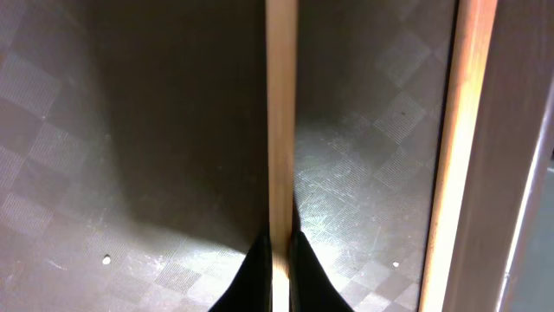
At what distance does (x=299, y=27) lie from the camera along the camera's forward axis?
0.230ft

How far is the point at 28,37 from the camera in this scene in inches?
2.64

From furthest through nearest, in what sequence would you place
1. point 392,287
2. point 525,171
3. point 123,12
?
1. point 392,287
2. point 525,171
3. point 123,12

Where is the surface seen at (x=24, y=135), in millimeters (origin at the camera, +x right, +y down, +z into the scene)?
(-68, -5, 76)

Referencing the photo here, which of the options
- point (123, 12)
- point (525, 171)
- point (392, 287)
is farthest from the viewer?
point (392, 287)

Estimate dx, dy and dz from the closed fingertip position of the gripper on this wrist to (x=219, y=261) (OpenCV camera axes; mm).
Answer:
(-19, 2, 3)

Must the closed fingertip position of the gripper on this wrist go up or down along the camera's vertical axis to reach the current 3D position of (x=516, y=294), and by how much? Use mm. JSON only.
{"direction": "down", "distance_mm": 20}

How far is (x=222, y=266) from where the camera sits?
0.098m

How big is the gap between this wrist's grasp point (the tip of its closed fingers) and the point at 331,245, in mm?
21

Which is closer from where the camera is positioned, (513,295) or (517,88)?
(517,88)

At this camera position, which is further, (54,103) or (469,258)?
(469,258)

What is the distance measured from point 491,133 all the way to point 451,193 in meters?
0.021

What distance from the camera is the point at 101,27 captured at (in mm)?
68

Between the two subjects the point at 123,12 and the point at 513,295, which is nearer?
the point at 123,12

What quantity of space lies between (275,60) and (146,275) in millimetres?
84

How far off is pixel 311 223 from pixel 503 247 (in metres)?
0.072

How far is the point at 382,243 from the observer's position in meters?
0.101

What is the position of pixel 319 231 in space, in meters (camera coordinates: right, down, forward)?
(0.015, 0.026, 0.096)

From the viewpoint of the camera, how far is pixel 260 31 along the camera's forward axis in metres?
0.070

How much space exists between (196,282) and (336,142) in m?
0.070

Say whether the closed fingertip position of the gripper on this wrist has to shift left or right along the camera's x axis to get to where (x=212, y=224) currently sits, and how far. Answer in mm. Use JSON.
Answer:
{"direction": "left", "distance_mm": 20}

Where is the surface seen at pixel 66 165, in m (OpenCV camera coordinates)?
(-0.060, 0.003, 0.080)

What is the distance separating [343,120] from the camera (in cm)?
8.1

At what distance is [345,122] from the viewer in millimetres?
82

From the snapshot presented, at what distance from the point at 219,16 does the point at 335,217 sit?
0.230ft

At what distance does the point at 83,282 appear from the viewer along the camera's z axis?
0.096 m

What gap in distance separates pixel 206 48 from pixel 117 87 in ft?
0.084
